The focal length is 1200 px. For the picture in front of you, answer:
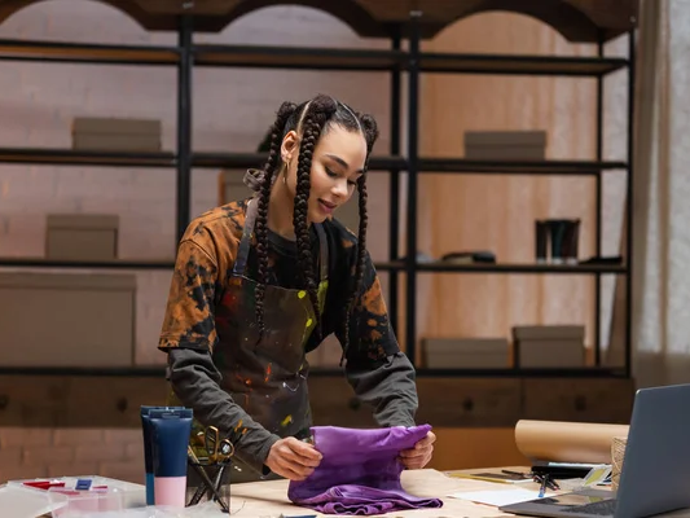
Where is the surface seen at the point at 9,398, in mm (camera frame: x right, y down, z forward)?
(-1164, 483, 4152)

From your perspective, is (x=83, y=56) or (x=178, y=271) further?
(x=83, y=56)

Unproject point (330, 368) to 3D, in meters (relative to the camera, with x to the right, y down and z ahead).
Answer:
(-0.05, 0.40, 4.39)

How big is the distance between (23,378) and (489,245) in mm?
2193

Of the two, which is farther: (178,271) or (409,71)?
(409,71)

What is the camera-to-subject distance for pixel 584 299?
4941mm

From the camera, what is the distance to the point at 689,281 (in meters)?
4.08

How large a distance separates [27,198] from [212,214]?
9.74 feet

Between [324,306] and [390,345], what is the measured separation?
0.16 metres

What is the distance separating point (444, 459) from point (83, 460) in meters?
1.57

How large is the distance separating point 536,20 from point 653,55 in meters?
0.80

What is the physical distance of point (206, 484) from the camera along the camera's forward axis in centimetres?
184

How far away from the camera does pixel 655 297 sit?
4.30 meters

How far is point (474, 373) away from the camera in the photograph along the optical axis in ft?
14.4

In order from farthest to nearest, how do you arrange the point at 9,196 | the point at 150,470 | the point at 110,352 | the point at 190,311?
the point at 9,196, the point at 110,352, the point at 190,311, the point at 150,470

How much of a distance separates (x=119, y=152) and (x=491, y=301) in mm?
1899

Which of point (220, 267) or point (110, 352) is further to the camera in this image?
point (110, 352)

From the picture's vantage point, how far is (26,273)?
13.9ft

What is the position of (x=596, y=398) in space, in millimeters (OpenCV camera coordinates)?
(915, 507, 4367)

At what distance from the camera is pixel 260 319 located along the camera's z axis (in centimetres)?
232

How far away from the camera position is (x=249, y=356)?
2351 mm

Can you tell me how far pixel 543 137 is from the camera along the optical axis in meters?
4.48

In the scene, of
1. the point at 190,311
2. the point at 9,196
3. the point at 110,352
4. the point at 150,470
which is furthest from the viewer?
the point at 9,196
